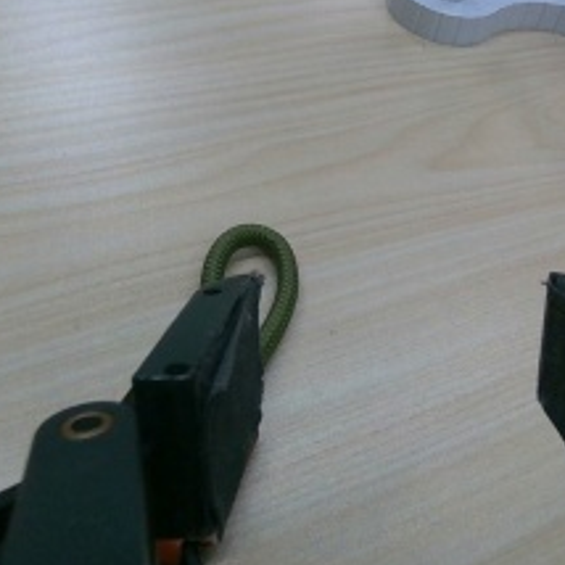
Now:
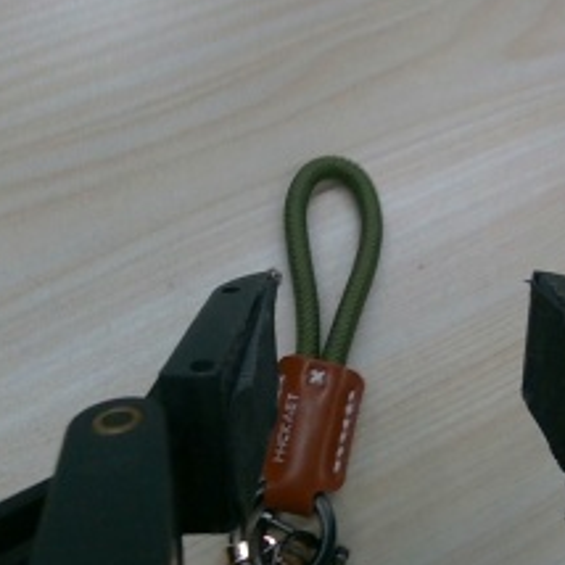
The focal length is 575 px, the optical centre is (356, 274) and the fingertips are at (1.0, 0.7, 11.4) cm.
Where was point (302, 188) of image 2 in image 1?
[224, 248]
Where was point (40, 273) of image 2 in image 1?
out of view
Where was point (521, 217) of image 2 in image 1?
[436, 297]
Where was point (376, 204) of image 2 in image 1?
[294, 271]
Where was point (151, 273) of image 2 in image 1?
[60, 313]
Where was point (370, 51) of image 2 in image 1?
[305, 151]
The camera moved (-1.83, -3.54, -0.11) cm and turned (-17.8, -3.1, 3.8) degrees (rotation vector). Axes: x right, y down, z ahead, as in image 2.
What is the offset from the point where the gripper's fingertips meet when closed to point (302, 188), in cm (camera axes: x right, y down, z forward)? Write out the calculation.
Match in image 1: (224, 248)
Lens distortion: small
Without the rotation = (224, 248) rotated by (17.8, 3.1, -3.8) degrees = (242, 70)
Disparity in y = 70 - 188 = -118 px
Pixels from centre = 70 - 274 = -204 px
Depth = (focal length · move down - pixels from centre · move ahead) / disparity = (575 · (-3.54) - (-204) · (-0.11)) / (-118) = (-2035.5 - 22.44) / (-118) = -2057.94 / (-118) = 17.4 cm
Right of the camera = (x - centre x) · depth / focal length = (302 - 356) · 17.4 / 575 = -1.6 cm
Down from the camera = (y - centre y) · depth / focal length = (188 - 274) · 17.4 / 575 = -2.6 cm
Offset = (right, down, depth) - fingertips = (-1.6, -2.6, 17.4) - (1.0, 0.7, 11.4) = (-2.6, -3.3, 6.0) cm
Between the fingers? no
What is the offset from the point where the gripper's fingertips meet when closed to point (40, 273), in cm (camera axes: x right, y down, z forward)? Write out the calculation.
Match in image 1: out of view, so can't triangulate
Estimated depth ≈ 16.6 cm
Right of the camera = (x - centre x) · depth / focal length = (40 - 356) · 16.6 / 575 = -9.1 cm
Down from the camera = (y - centre y) · depth / focal length = (273 - 274) · 16.6 / 575 = 0.0 cm
Offset = (right, down, depth) - fingertips = (-9.1, 0.0, 16.6) - (1.0, 0.7, 11.4) = (-10.1, -0.7, 5.2) cm
Between the fingers? no
